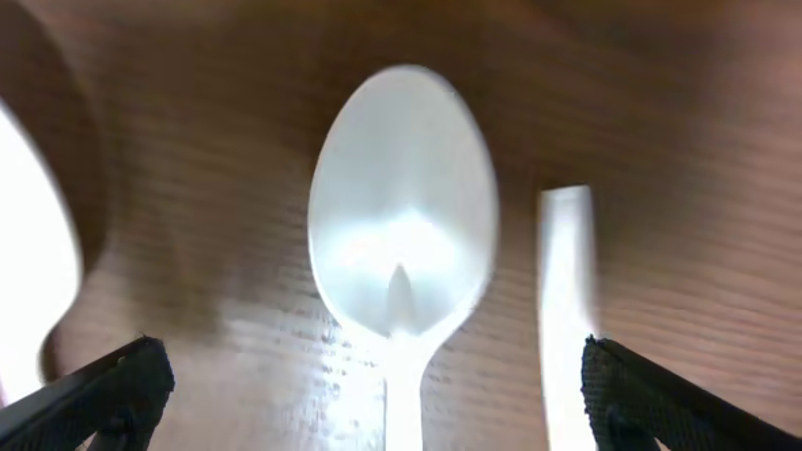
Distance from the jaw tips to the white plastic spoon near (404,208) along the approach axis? Approx. 0.010 meters.
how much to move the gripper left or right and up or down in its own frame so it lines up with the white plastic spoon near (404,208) Right by 0.008 meters, up by 0.032 meters.
